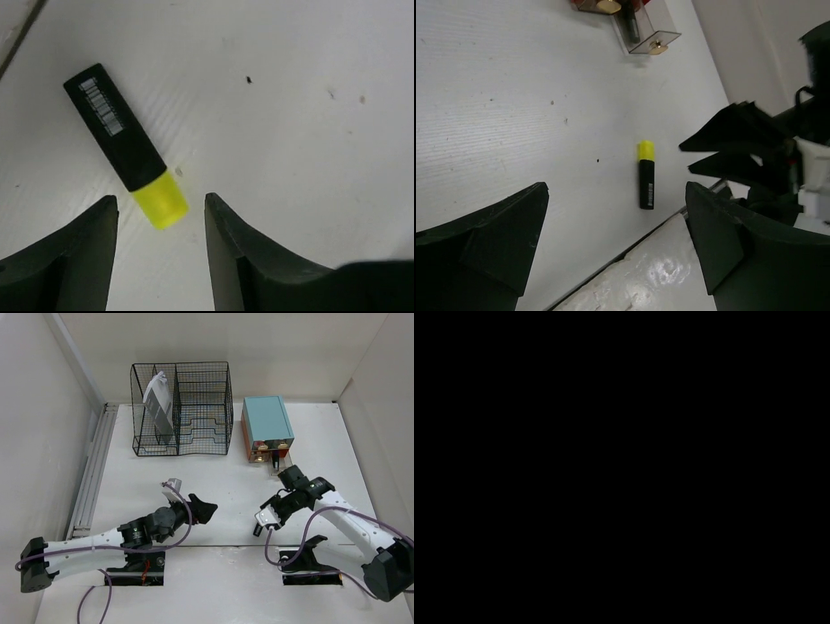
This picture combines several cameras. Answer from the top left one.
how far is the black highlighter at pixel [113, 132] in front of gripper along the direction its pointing It's 5.6 cm.
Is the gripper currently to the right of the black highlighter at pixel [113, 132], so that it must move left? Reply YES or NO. YES
